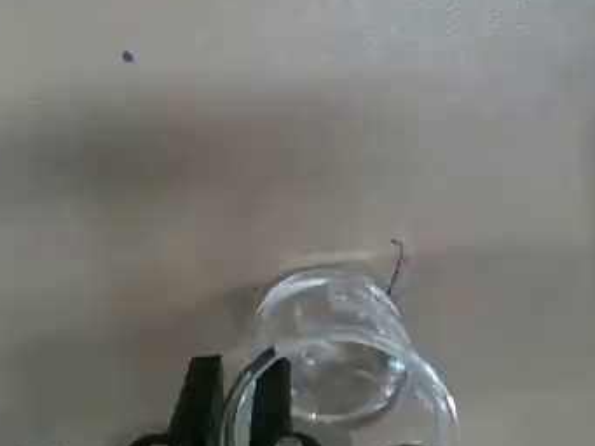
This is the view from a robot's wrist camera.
The depth of point (x=342, y=37) is 7.2 inches.
Point (x=393, y=222) is at a depth of 7.7 inches.
Measured in 3D, the distance from point (x=393, y=222) to point (x=480, y=100) is 1.7 inches.
Going straight from point (x=325, y=176) to point (x=585, y=321) covers 3.4 inches.
